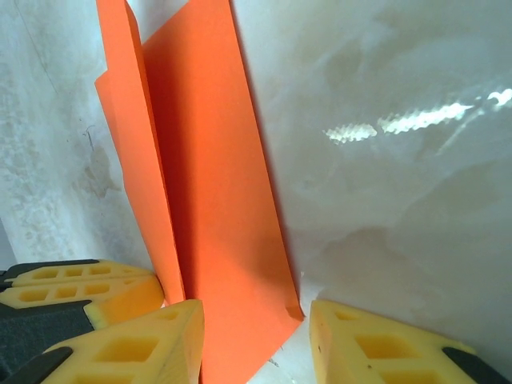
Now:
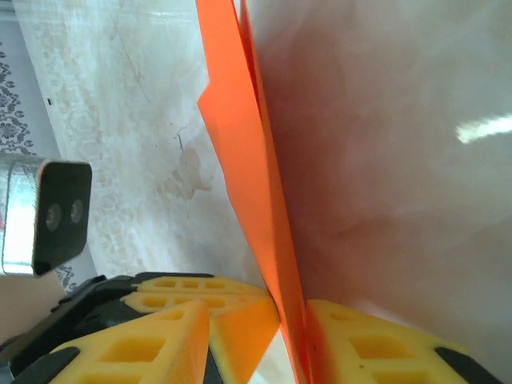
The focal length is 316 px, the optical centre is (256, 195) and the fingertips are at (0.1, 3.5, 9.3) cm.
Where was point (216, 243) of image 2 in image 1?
[129, 242]
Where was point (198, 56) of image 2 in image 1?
[100, 54]
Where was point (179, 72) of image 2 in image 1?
[84, 67]
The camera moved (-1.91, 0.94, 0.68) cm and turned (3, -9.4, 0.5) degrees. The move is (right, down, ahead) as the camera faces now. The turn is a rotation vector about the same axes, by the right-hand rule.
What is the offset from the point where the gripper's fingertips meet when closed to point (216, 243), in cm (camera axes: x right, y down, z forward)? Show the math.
Match in image 1: (129, 242)
Lens distortion: small
Corrected for the turn = (129, 242) rotated by (-3, 9.4, -0.5) degrees = (186, 257)
Shift in x = 186 - 216 = -30 px
Pixels from centre = 186 - 256 = -70 px
Depth = (focal length * move right - pixels from centre * move ahead) / shift = (316 * (-1.91) - (-70) * 0.68) / (-30) = (-603.56 - (-47.6)) / (-30) = -555.96 / (-30) = 18.5 cm
Right of the camera = (x - centre x) * depth / focal length = (216 - 256) * 18.5 / 316 = -2.3 cm
Down from the camera = (y - centre y) * depth / focal length = (243 - 195) * 18.5 / 316 = 2.8 cm
Offset = (right, down, depth) - fingertips = (-2.3, 2.8, 18.5) - (0.1, 3.5, 9.3) = (-2.4, -0.7, 9.2) cm
Would closing now pinch that exact spot? no
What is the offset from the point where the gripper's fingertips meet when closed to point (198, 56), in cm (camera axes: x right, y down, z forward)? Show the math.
Match in image 1: (100, 54)
Lens distortion: small
Corrected for the turn = (100, 54) rotated by (-3, 9.4, -0.5) degrees = (162, 83)
Shift in x = 162 - 198 = -36 px
Pixels from centre = 162 - 256 = -94 px
Depth = (focal length * move right - pixels from centre * move ahead) / shift = (316 * (-1.91) - (-94) * 0.68) / (-36) = (-603.56 - (-63.92)) / (-36) = -539.64 / (-36) = 15.0 cm
Right of the camera = (x - centre x) * depth / focal length = (198 - 256) * 15.0 / 316 = -2.8 cm
Down from the camera = (y - centre y) * depth / focal length = (56 - 195) * 15.0 / 316 = -6.6 cm
Offset = (right, down, depth) - fingertips = (-2.8, -6.6, 15.0) - (0.1, 3.5, 9.3) = (-2.9, -10.1, 5.7) cm
Would closing now pinch that exact spot? no
